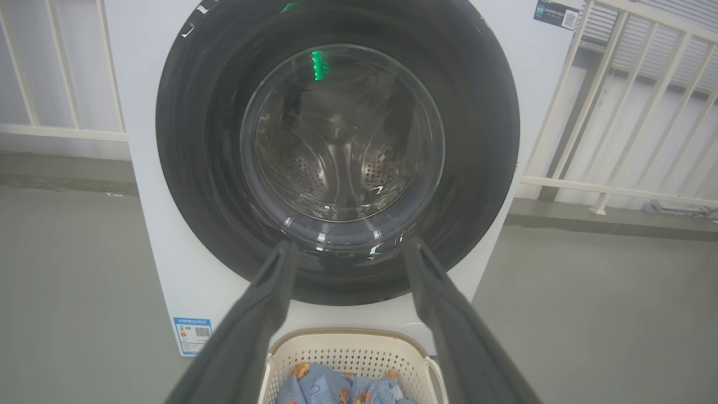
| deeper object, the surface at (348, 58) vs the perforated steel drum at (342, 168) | the perforated steel drum at (342, 168) |
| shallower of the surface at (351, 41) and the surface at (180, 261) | the surface at (351, 41) |
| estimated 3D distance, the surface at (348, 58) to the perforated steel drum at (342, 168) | 16.2 centimeters |
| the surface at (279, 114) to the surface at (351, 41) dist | 13.6 centimeters |
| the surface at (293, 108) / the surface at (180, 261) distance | 30.5 centimeters |
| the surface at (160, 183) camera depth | 38.3 centimeters |
